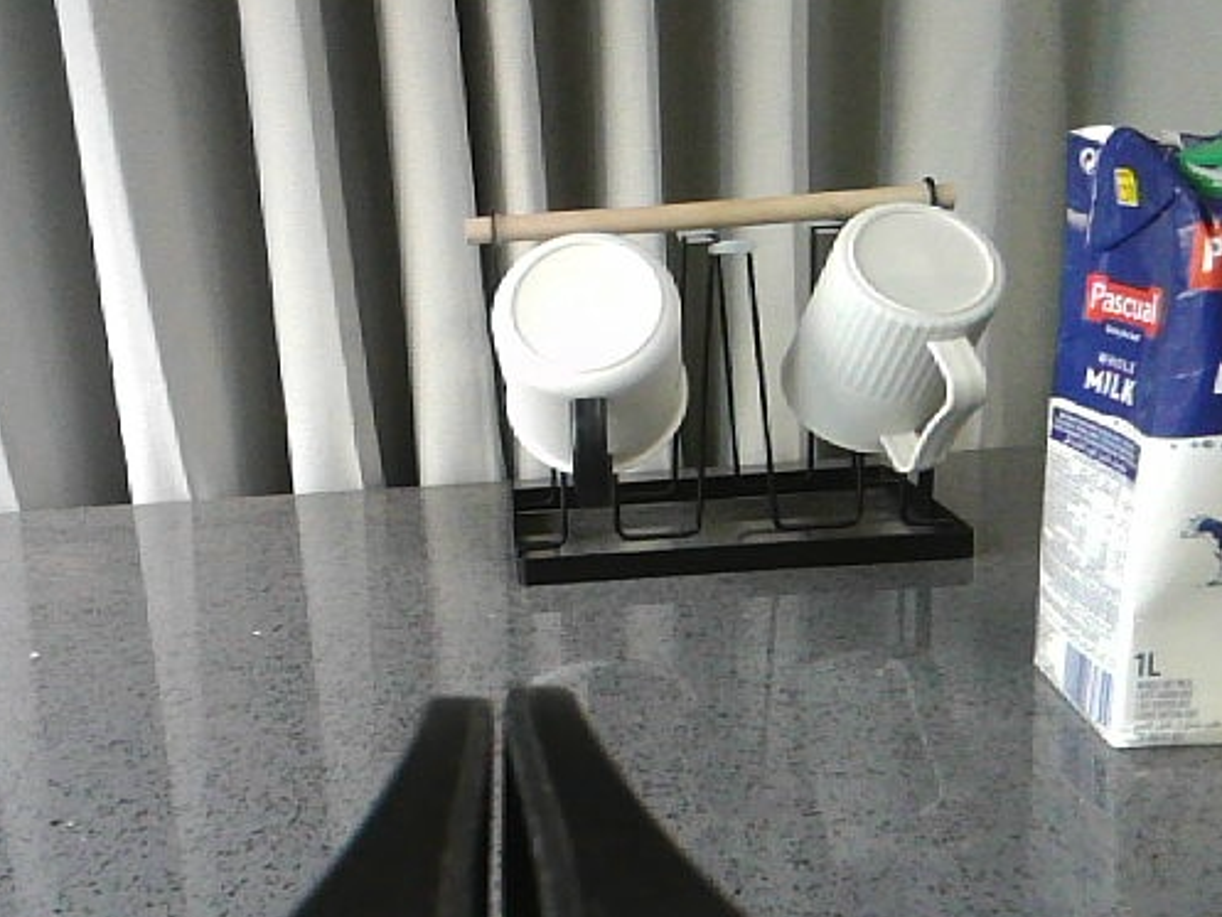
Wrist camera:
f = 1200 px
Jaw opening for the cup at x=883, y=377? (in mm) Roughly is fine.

85mm

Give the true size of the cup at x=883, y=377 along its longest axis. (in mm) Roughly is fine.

I'd say 120mm.

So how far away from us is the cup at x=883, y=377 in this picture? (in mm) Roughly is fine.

Looks like 551mm.

